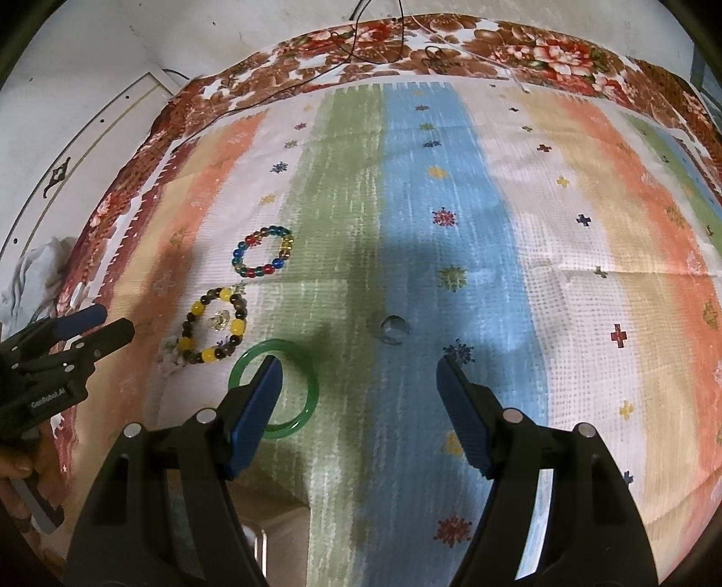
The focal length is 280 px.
Which is the far one, pixel column 395, row 151 or pixel column 178, row 384? -> pixel column 395, row 151
How far does pixel column 264, row 125 lie from the point of view of this shot (centimetres)? -> 40.8
the depth at pixel column 272, row 437 (centimetres)? -> 17.4
